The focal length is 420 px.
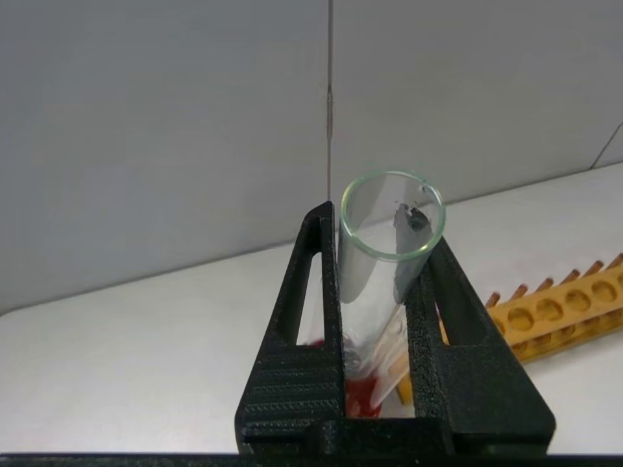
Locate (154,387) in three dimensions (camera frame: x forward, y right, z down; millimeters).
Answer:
(414, -152, 150)

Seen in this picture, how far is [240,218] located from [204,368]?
6.24 inches

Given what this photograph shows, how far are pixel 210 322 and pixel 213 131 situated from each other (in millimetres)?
205

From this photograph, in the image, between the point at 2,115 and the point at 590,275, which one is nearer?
the point at 2,115

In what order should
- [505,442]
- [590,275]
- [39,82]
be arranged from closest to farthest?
[505,442]
[39,82]
[590,275]

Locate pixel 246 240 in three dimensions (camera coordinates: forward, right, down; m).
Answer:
(0.489, -0.074, 0.008)

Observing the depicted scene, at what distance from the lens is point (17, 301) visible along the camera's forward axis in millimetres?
460

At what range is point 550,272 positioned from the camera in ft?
1.565

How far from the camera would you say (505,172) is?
53.1 centimetres

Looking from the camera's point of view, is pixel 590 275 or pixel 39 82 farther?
pixel 590 275

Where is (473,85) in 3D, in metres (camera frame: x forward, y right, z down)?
(0.403, 0.160, -0.146)

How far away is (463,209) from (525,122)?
0.130m

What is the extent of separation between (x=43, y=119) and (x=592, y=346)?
0.542 m

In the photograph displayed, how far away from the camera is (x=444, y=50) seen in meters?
0.364

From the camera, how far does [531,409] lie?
0.220 ft

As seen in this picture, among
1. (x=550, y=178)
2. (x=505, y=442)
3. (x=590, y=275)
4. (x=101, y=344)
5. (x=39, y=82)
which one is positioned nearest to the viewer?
(x=505, y=442)

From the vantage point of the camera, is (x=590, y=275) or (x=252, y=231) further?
(x=252, y=231)

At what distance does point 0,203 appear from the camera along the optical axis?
36.2cm

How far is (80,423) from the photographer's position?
39.5cm

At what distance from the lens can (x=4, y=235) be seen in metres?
0.389

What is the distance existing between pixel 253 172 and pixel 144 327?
205 mm

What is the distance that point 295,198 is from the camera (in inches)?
18.09

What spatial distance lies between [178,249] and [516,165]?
0.428 metres
